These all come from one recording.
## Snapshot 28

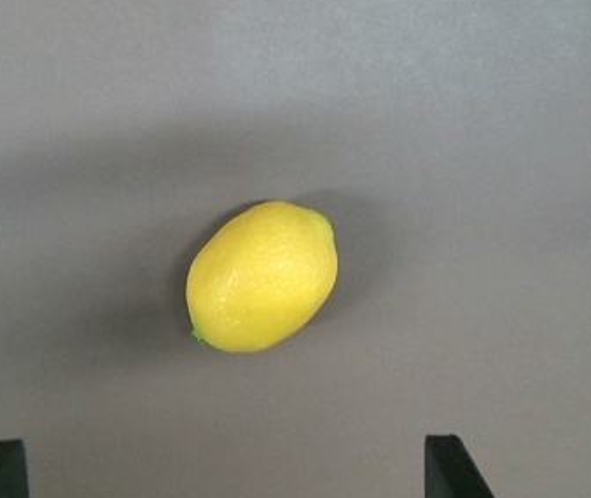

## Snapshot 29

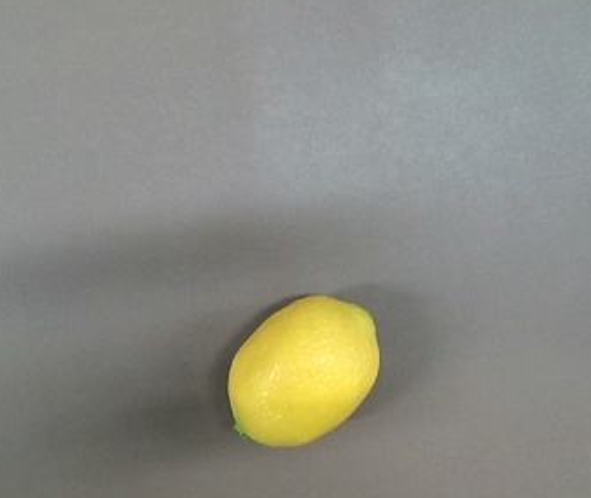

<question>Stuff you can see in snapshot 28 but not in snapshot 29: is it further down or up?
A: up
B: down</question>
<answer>B</answer>
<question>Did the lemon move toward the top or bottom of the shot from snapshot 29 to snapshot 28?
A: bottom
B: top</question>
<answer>B</answer>
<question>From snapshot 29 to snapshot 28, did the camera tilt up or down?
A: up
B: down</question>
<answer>B</answer>
